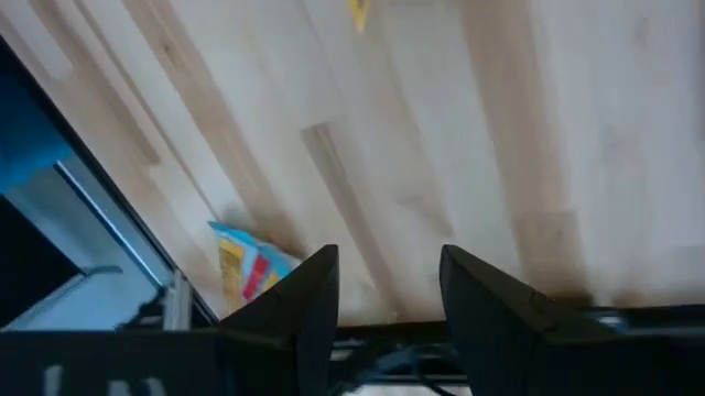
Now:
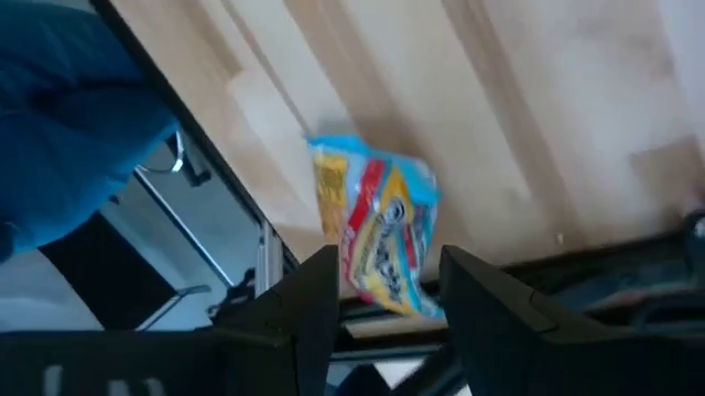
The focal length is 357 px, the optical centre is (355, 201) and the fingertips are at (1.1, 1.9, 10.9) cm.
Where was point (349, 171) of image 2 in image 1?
[245, 257]
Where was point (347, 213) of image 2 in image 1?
[242, 286]
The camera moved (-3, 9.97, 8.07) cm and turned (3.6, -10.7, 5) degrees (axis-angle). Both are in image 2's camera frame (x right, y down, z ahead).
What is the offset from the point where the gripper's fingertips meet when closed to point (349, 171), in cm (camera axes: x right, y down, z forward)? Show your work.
Match in image 1: (245, 257)
Lens distortion: small
Without the rotation = (245, 257) rotated by (-3.6, 10.7, -5) degrees = (320, 284)
Shift in y = 284 - 171 = 113 px
Pixels from centre = 284 - 201 = 83 px
Depth = (focal length * move down - pixels from centre * move ahead) / shift = (357 * 9.97 - 83 * 8.07) / 113 = (3559.29 - 669.81) / 113 = 2889.48 / 113 = 25.6 cm
Right of the camera = (x - centre x) * depth / focal length = (349 - 355) * 25.6 / 357 = -0.4 cm
Down from the camera = (y - centre y) * depth / focal length = (171 - 201) * 25.6 / 357 = -2.2 cm
Offset = (right, down, depth) - fingertips = (-0.4, -2.2, 25.6) - (1.1, 1.9, 10.9) = (-1.5, -4.1, 14.7) cm
Is that point where the fingertips would close? no
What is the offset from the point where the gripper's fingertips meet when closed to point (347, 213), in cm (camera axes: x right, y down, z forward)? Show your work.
Match in image 1: (242, 286)
Lens distortion: small
Without the rotation = (242, 286) rotated by (-3.6, 10.7, -5) degrees = (319, 313)
Shift in y = 313 - 213 = 100 px
Pixels from centre = 313 - 201 = 112 px
Depth = (focal length * move down - pixels from centre * move ahead) / shift = (357 * 9.97 - 112 * 8.07) / 100 = (3559.29 - 903.84) / 100 = 2655.45 / 100 = 26.6 cm
Right of the camera = (x - centre x) * depth / focal length = (347 - 355) * 26.6 / 357 = -0.6 cm
Down from the camera = (y - centre y) * depth / focal length = (213 - 201) * 26.6 / 357 = 0.9 cm
Offset = (right, down, depth) - fingertips = (-0.6, 0.9, 26.6) - (1.1, 1.9, 10.9) = (-1.7, -1.0, 15.7) cm
Is that point where the fingertips would close? no
